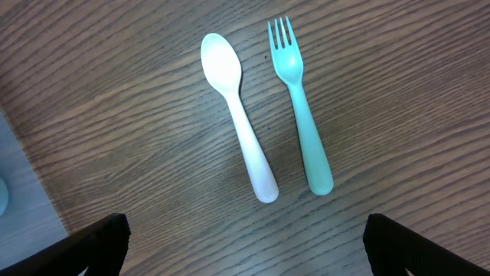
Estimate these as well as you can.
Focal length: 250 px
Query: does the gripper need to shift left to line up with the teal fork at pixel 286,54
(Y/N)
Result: N
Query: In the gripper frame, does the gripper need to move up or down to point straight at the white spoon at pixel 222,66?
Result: up
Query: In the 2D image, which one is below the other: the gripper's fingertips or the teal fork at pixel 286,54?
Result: the gripper's fingertips
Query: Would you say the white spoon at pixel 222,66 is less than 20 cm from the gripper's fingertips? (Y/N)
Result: Y
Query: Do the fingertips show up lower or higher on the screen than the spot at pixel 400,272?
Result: higher
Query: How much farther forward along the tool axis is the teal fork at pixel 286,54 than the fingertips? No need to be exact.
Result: 16 cm
